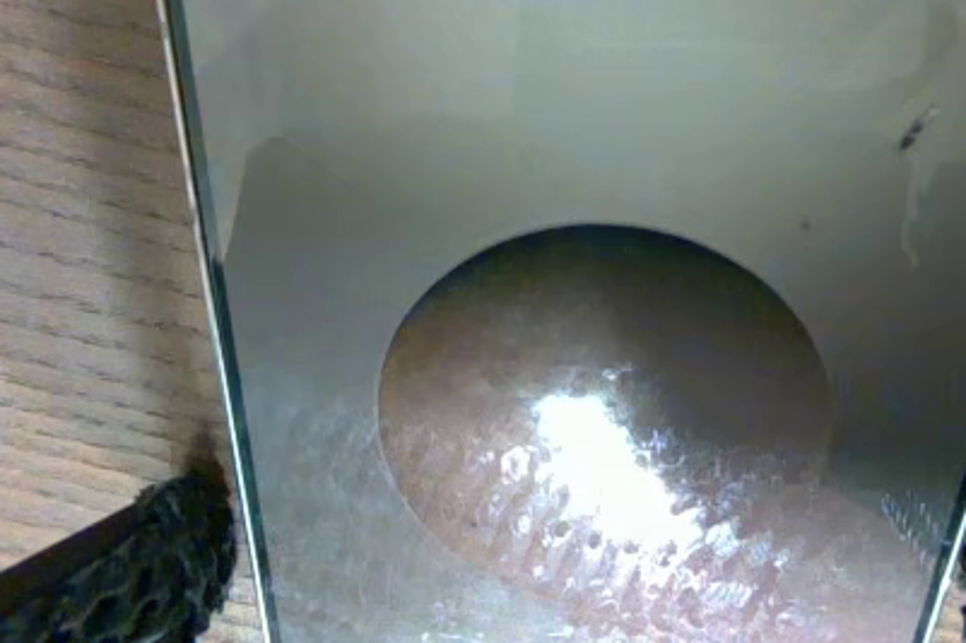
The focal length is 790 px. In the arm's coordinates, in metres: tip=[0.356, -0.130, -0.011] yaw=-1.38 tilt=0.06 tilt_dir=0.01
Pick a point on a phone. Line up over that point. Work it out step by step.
Phone: pixel (641, 263)
Where the gripper would land: (590, 540)
Offset right in the image ≈ 0.005 m
Offset up in the image ≈ 0.041 m
Image right, in the arm's axes = (cos(yaw), sin(yaw)) = (cos(-1.38), sin(-1.38)) = (0.190, -0.982)
Image up, in the arm's axes = (-sin(yaw), cos(yaw)) = (0.982, 0.190)
Move = offset right × image right + offset up × image up = 0.005 × (0.190, -0.982) + 0.041 × (0.982, 0.190) = (0.041, 0.003) m
Goal = tip + move = (0.356, -0.130) + (0.041, 0.003) = (0.397, -0.127) m
Length of the move = √(0.041² + 0.003²) = 0.041 m
Lined up before moving (within 0.02 m)? 0.041 ≥ 0.02, so no
